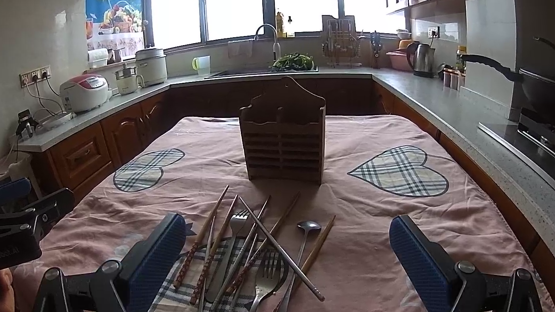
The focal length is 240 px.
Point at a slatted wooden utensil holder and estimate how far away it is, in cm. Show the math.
Location: (283, 146)
Endpoints: (280, 179), (283, 76)
Size in the image = sqrt((283 - 280)^2 + (179 - 76)^2) = 103 px
Real size: about 19.6 cm
Distance = focal length * real size / size in the image = 240 * 19.6 / 103 = 45.7 cm
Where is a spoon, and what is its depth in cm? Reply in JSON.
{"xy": [299, 253], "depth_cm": 28.9}
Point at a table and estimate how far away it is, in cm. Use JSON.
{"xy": [460, 221], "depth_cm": 29.6}
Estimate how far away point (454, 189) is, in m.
0.369
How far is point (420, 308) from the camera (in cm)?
18.7
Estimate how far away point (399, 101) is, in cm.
97.8
